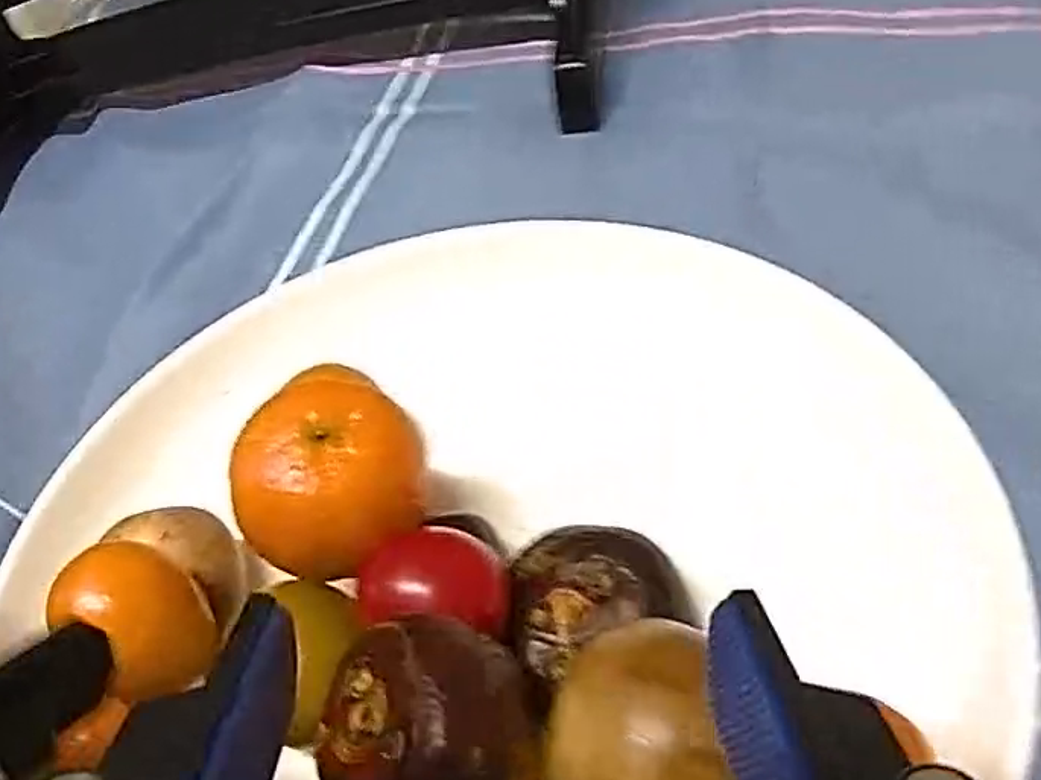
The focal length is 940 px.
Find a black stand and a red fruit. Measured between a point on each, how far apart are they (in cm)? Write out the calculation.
Black stand: at (26, 87), depth ≈ 47.5 cm
Red fruit: at (430, 567), depth ≈ 18.1 cm
Offset in the image plane ≈ 33.5 cm
Depth offset = 47.5 - 18.1 = 29.4 cm
Total distance = sqrt(offset in the image plane^2 + depth offset^2) = sqrt(33.5^2 + 29.4^2) = 44.6 cm
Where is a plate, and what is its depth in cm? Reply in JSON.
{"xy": [675, 390], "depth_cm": 24.6}
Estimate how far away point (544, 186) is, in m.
0.353
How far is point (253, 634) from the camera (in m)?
0.108
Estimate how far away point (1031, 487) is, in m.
0.205
